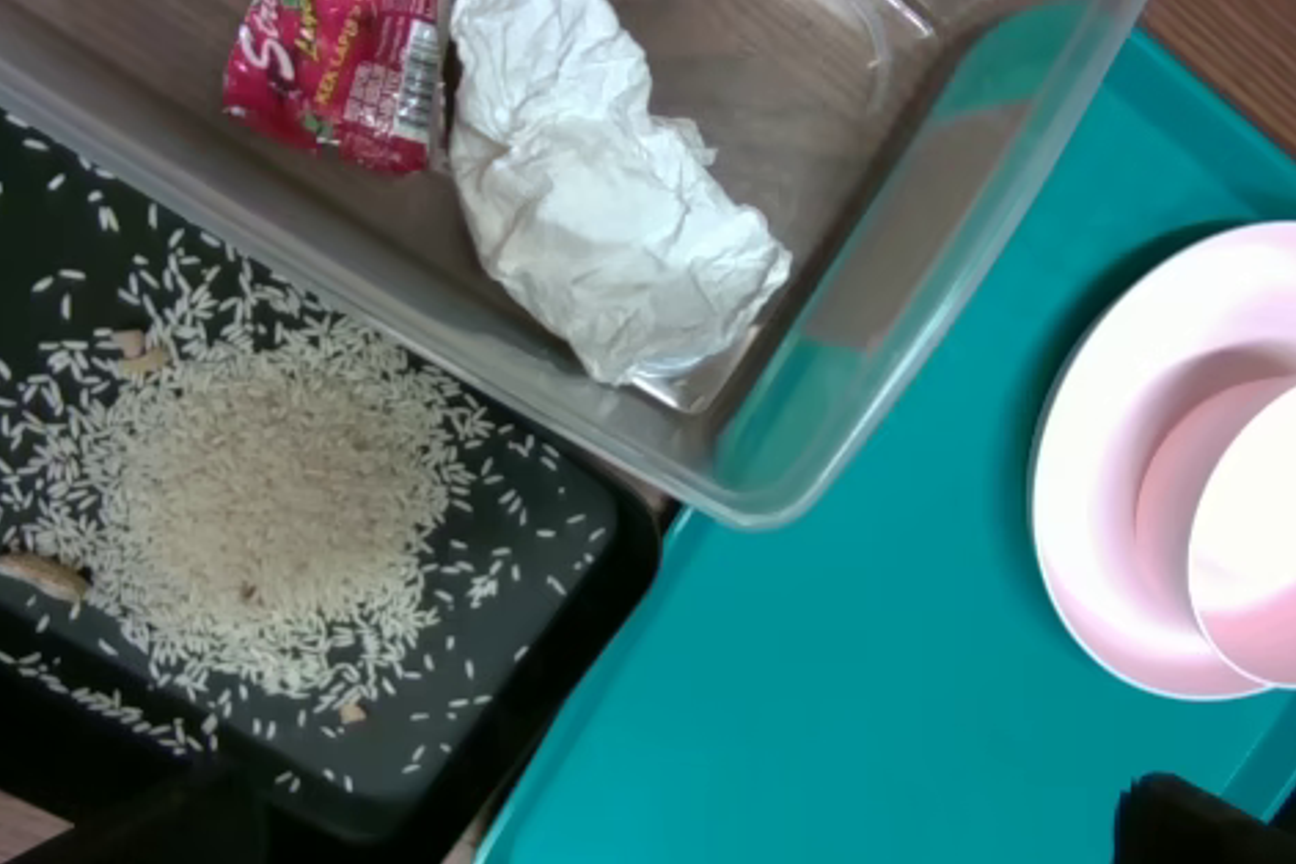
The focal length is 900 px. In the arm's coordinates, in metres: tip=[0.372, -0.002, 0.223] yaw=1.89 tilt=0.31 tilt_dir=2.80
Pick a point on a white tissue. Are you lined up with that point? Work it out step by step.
White tissue: at (620, 246)
Spot straight below the gripper: (567, 452)
Offset right in the image: about 0.014 m
Offset up in the image: about 0.068 m
Image right, in the arm's axes = (cos(yaw), sin(yaw)) = (cos(1.89), sin(1.89)) = (-0.314, 0.949)
Image up, in the arm's axes = (-sin(yaw), cos(yaw)) = (-0.949, -0.314)
Move = offset right * image right + offset up * image up = 0.014 * (-0.314, 0.949) + 0.068 * (-0.949, -0.314) = (-0.069, -0.008) m
New position = tip + move = (0.372, -0.002) + (-0.069, -0.008) = (0.303, -0.010) m
Distance to move = sqrt((-0.069)^2 + (-0.008)^2) = 0.069 m
Lined up (within 0.02 m)? 0.069 >= 0.02, so no
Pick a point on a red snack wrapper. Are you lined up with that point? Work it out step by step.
Red snack wrapper: at (334, 67)
Spot straight below the gripper: (567, 452)
Offset right in the image: about -0.066 m
Offset up in the image: about 0.118 m
Image right, in the arm's axes = (cos(yaw), sin(yaw)) = (cos(1.89), sin(1.89)) = (-0.314, 0.949)
Image up, in the arm's axes = (-sin(yaw), cos(yaw)) = (-0.949, -0.314)
Move = offset right * image right + offset up * image up = -0.066 * (-0.314, 0.949) + 0.118 * (-0.949, -0.314) = (-0.091, -0.100) m
New position = tip + move = (0.372, -0.002) + (-0.091, -0.100) = (0.281, -0.102) m
Distance to move = sqrt((-0.091)^2 + (-0.100)^2) = 0.135 m
Lined up (within 0.02 m)? 0.135 >= 0.02, so no
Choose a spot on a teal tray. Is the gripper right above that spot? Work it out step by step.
Teal tray: at (810, 810)
Spot straight below the gripper: (567, 452)
Offset right in the image: about 0.095 m
Offset up in the image: about -0.149 m
Image right, in the arm's axes = (cos(yaw), sin(yaw)) = (cos(1.89), sin(1.89)) = (-0.314, 0.949)
Image up, in the arm's axes = (-sin(yaw), cos(yaw)) = (-0.949, -0.314)
Move = offset right * image right + offset up * image up = 0.095 * (-0.314, 0.949) + (-0.149) * (-0.949, -0.314) = (0.112, 0.137) m
New position = tip + move = (0.372, -0.002) + (0.112, 0.137) = (0.484, 0.135) m
Distance to move = sqrt(0.112^2 + 0.137^2) = 0.177 m
Lined up (within 0.02 m)? 0.177 >= 0.02, so no
